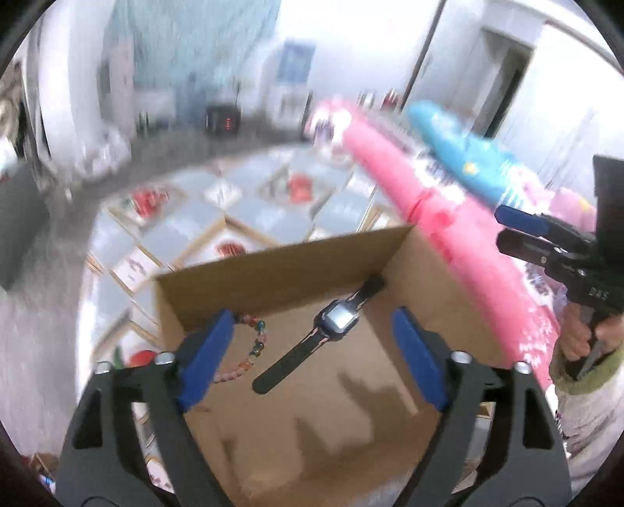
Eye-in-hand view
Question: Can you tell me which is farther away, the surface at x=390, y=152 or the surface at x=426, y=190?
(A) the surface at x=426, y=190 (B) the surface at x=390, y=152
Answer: B

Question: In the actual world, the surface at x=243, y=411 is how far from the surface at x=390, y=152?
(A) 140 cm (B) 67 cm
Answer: B

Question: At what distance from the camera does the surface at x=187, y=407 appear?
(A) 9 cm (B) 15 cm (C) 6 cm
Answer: C

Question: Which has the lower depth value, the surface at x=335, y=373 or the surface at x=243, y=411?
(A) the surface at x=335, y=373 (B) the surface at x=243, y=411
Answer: B

